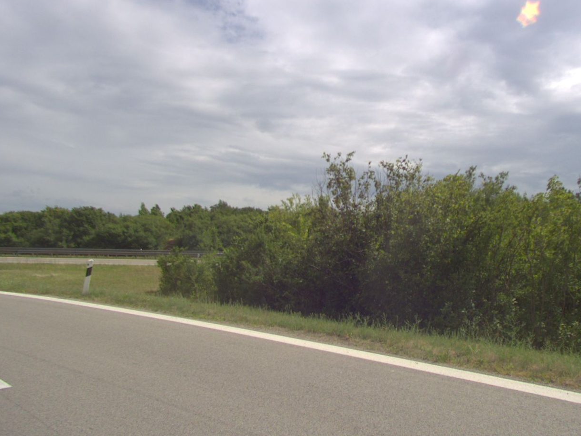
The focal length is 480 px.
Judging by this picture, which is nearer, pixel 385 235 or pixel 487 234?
pixel 487 234

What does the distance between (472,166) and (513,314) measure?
4210 mm

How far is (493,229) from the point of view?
36.4ft

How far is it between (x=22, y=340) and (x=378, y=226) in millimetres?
9656

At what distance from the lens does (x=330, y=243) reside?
13.7 meters

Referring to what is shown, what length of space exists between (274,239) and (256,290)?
12.1 feet

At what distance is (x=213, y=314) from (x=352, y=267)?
4.54 metres

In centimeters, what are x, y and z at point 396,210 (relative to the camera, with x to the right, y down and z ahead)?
(277, -20, 1217)

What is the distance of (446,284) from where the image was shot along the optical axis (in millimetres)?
11330

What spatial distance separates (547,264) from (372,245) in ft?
14.8

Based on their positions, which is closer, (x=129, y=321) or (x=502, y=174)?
(x=129, y=321)

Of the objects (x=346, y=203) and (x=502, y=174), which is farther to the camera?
(x=346, y=203)

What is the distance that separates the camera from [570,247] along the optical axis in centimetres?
1070

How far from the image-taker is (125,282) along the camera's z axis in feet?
98.1

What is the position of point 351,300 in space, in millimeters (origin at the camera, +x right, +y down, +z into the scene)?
(1803, 2336, 13714)

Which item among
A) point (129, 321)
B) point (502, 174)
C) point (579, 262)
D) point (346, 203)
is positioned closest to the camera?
point (129, 321)

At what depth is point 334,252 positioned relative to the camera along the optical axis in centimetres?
1393

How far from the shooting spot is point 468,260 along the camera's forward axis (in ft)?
37.3

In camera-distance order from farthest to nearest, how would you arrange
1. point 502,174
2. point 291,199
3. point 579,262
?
1. point 291,199
2. point 502,174
3. point 579,262

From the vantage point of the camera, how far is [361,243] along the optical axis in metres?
13.6

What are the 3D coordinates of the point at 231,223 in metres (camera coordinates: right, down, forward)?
(-8.89, 0.88, 74.37)

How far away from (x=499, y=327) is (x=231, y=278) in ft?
38.9

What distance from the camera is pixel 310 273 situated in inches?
602
